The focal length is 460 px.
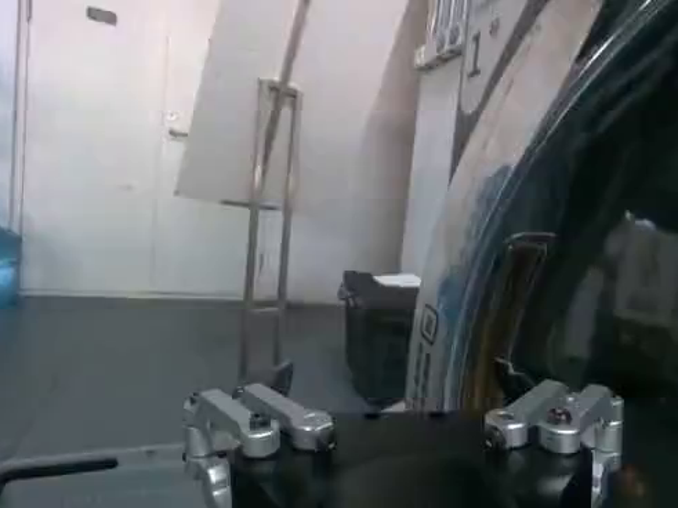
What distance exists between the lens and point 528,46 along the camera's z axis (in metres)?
0.22

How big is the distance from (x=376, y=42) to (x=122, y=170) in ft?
6.83

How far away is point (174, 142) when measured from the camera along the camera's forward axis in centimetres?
307.7

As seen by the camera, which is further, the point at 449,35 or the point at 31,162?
the point at 31,162

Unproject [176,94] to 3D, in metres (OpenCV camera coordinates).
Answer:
(-1.050, -1.031, 3.063)

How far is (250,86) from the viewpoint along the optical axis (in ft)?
4.46

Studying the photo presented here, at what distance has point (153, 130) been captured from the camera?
3033mm

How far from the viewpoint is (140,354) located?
2.05 metres

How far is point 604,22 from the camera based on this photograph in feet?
0.57

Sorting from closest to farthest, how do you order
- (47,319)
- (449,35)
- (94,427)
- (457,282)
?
(457,282)
(94,427)
(449,35)
(47,319)

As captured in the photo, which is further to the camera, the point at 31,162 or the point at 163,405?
the point at 31,162

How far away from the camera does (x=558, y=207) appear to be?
0.718 ft

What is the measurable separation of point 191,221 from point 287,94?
75.34 inches

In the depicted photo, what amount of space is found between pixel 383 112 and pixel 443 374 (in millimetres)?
3258

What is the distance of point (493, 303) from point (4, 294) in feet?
9.92

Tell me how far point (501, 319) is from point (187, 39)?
131.18 inches

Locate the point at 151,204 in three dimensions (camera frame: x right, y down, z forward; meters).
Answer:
(-1.206, -0.315, 3.056)

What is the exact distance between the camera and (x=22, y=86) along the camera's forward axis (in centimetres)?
277.3

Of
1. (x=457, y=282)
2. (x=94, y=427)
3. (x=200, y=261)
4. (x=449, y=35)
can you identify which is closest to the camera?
(x=457, y=282)

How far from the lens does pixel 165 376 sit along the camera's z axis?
1815 millimetres

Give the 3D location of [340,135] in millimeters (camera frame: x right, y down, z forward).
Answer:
(8, -410, 1605)

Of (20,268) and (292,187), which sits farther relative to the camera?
(20,268)

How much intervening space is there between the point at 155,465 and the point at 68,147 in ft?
8.79
